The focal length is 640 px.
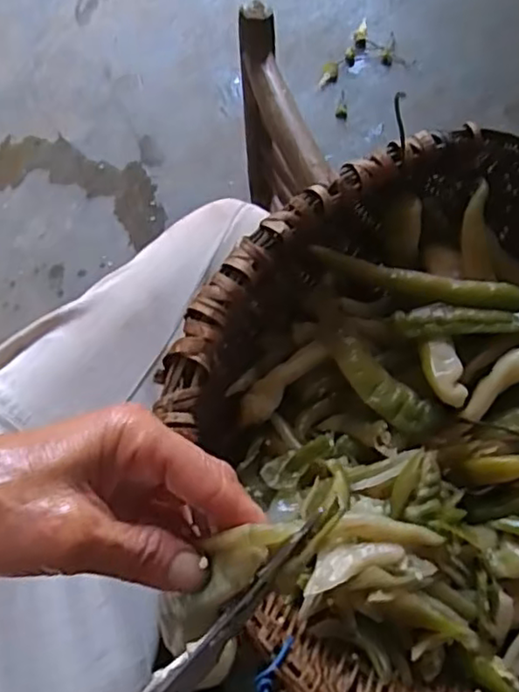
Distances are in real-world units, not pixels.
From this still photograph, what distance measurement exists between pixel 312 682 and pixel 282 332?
21.3 cm

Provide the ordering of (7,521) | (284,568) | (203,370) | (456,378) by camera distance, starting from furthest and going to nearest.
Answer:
1. (456,378)
2. (203,370)
3. (284,568)
4. (7,521)

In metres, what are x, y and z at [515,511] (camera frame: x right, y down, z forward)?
(0.163, 0.104, 0.405)

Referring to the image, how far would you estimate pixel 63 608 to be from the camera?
41.8 centimetres

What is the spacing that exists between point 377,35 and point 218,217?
681 mm

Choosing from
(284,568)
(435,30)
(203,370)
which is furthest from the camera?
(435,30)

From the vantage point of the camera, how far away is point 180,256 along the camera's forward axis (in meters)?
0.469

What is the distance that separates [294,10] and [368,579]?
940 millimetres

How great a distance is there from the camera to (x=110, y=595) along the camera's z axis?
41.8 centimetres

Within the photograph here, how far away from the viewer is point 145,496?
31.0 cm

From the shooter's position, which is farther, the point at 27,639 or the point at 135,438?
the point at 27,639

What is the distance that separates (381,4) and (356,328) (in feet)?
2.621

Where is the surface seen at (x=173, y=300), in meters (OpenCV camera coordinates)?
(-0.058, -0.033, 0.455)

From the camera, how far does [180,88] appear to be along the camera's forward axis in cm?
100.1

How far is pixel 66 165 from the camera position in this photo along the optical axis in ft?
3.149

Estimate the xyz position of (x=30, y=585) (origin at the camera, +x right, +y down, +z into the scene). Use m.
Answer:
(-0.135, 0.142, 0.423)

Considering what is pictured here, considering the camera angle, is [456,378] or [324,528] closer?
[324,528]

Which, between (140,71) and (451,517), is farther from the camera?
(140,71)

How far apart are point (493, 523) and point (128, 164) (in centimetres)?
75.4

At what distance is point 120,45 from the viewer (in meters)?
1.030

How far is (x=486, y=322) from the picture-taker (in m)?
0.414

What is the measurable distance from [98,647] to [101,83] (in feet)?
2.764

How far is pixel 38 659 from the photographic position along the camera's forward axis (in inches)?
16.10
